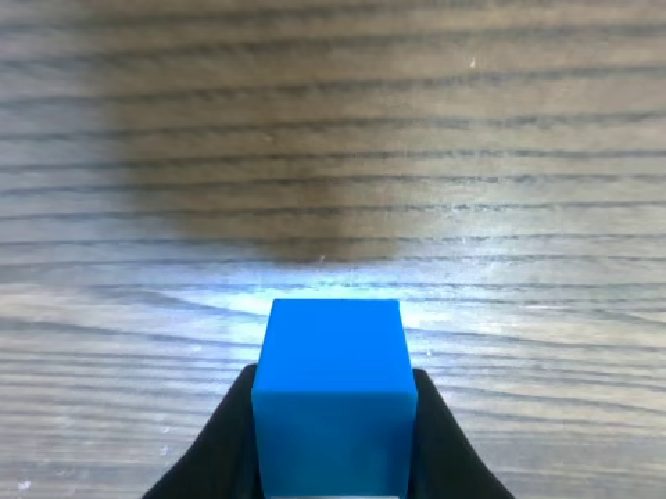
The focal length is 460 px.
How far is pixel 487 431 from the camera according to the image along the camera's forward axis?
6.26 inches

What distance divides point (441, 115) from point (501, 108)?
0.01m

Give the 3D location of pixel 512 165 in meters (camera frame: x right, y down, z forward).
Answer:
(0.046, -0.022, 0.116)

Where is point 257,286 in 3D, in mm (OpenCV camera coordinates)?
(-21, 10, 129)

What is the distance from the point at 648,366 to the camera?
0.486ft

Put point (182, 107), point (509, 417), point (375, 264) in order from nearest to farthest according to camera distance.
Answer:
point (182, 107) < point (375, 264) < point (509, 417)

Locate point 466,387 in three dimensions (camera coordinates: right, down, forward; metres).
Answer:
(0.044, 0.046, 0.149)

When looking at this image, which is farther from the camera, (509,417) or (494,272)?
(509,417)

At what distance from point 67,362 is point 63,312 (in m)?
0.02

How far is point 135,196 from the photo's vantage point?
0.12 meters

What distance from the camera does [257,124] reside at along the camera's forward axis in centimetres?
11.2

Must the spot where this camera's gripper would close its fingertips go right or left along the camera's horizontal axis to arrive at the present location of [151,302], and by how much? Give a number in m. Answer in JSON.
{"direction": "left", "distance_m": 0.054}

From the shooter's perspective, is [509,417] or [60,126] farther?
[509,417]

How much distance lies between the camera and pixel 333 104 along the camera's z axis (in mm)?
110

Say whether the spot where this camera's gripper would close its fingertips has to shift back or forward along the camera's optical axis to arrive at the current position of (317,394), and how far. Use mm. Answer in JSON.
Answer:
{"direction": "back", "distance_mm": 24}

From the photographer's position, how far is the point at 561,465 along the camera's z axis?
0.552ft

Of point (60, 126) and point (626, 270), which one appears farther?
point (626, 270)

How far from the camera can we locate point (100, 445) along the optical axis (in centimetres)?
15.5

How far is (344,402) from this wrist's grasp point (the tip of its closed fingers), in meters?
0.02

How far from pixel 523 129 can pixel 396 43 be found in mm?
38

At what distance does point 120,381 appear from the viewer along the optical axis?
143 millimetres

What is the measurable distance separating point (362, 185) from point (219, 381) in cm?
7.7

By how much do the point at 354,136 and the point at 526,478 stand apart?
14.7 cm

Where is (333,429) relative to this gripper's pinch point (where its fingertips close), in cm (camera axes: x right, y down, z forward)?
(-0.2, -0.1, -2.2)

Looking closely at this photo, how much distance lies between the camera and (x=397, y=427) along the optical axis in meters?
0.08

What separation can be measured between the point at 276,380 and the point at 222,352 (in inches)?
2.64

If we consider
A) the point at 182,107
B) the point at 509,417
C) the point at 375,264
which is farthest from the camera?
the point at 509,417
